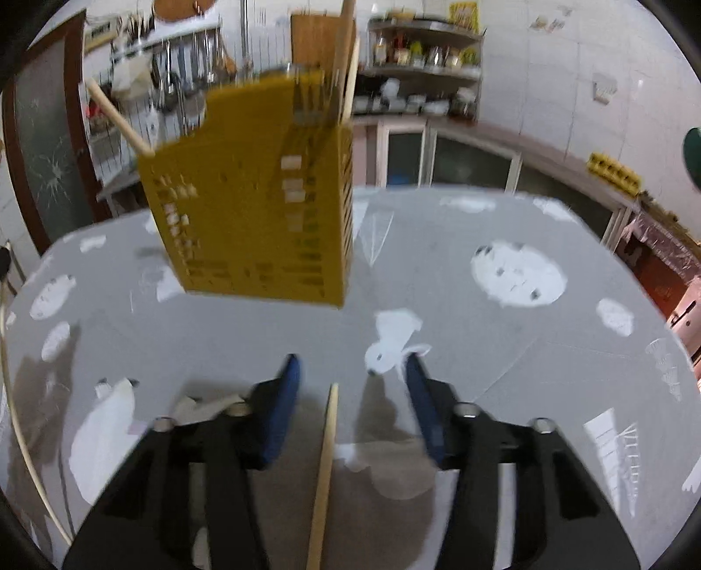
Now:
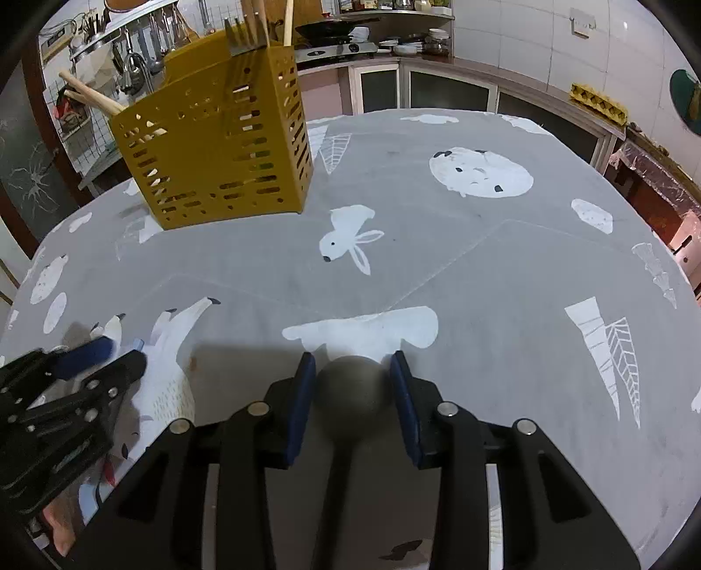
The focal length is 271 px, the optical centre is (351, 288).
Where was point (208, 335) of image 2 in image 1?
hidden
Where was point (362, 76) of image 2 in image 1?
[390, 135]
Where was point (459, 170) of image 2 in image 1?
[499, 272]
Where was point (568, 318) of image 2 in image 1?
[587, 433]
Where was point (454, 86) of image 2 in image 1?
[477, 154]
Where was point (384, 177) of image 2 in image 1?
[428, 277]
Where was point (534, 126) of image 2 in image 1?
[561, 211]
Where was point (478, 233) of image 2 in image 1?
[516, 350]
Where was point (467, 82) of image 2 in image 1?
[491, 151]
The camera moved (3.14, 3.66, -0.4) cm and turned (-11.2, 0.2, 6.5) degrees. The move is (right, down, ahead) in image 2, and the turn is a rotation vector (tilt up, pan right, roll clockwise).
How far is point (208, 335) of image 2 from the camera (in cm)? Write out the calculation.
Match in image 1: hidden, so can't triangulate
Estimated depth: about 14.3 cm
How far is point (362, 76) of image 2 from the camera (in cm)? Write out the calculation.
Match in image 1: (390, 135)
Lens distortion: too large to triangulate
Estimated depth: about 98.4 cm
